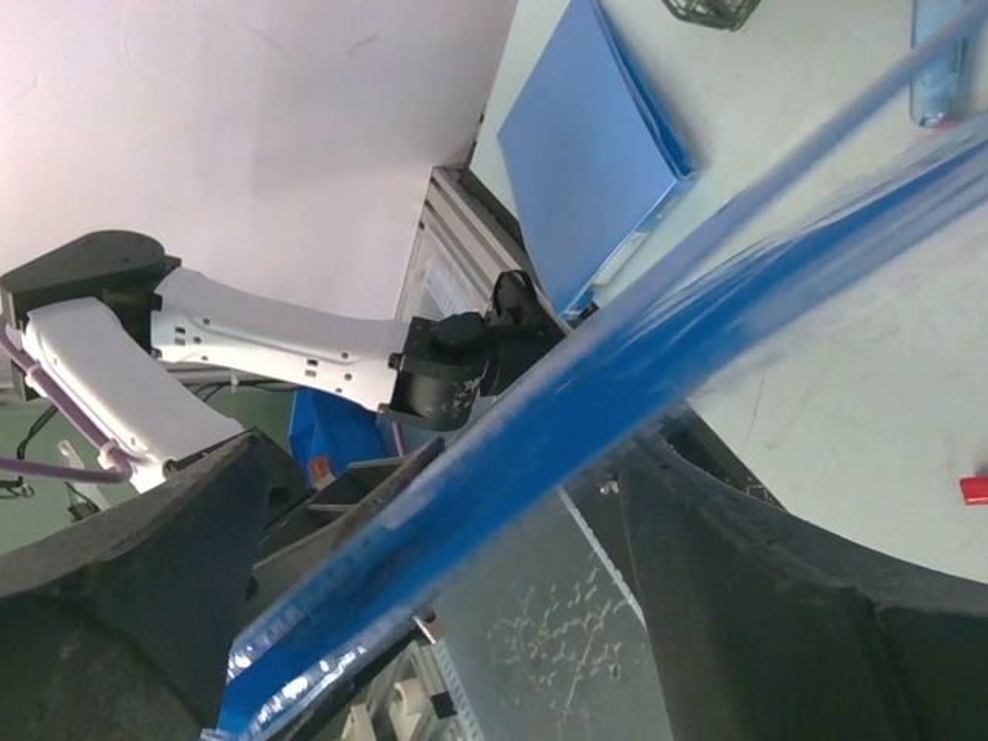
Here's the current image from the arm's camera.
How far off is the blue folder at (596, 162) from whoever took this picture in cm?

50.5

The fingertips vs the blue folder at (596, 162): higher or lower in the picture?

lower

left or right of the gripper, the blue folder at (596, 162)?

right

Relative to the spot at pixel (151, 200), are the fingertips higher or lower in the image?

lower

